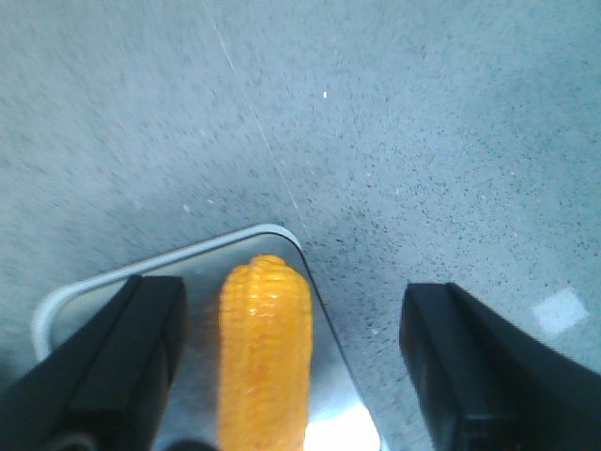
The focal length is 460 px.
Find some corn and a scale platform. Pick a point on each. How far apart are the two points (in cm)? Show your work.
Corn: pixel (266, 317), depth ~ 20.5 cm
Scale platform: pixel (341, 423), depth ~ 24.0 cm
Difference in the image plane ~ 7.3 cm
Depth difference = 24.0 - 20.5 = 3.5 cm
Total distance = sqrt(difference in the image plane**2 + depth difference**2) = sqrt(7.3**2 + 3.5**2) = 8.1 cm
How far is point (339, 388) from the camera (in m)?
0.246
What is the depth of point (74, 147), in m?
0.290
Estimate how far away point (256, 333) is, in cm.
20.3
